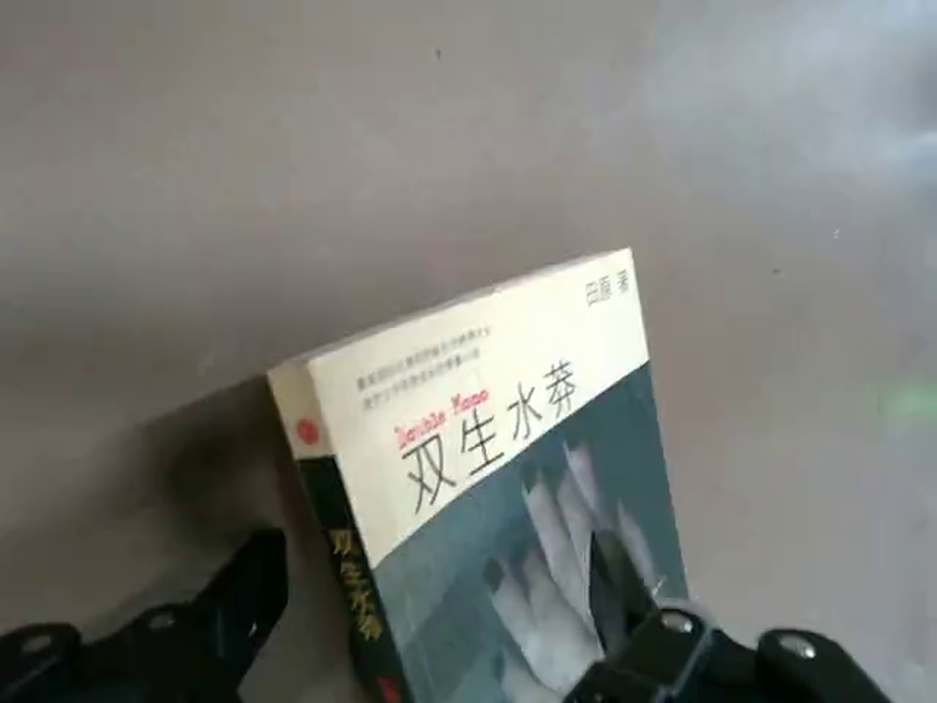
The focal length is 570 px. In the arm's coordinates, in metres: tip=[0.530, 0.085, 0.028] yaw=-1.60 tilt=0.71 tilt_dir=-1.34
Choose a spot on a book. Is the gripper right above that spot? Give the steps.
Book: at (504, 485)
Spot straight below the gripper: (441, 543)
Error right in the image ~ 0.023 m
Error up in the image ~ 0.014 m
Image right, in the arm's axes = (cos(yaw), sin(yaw)) = (cos(-1.60), sin(-1.60)) = (-0.029, -1.000)
Image up, in the arm's axes = (-sin(yaw), cos(yaw)) = (1.000, -0.029)
Move = error right * image right + error up * image up = 0.023 * (-0.029, -1.000) + 0.014 * (1.000, -0.029) = (0.013, -0.023) m
Target = tip + move = (0.530, 0.085) + (0.013, -0.023) = (0.543, 0.062) m
Length of the move = sqrt(0.013**2 + (-0.023)**2) = 0.026 m
Lined up (within 0.02 m)? 0.026 >= 0.02, so no
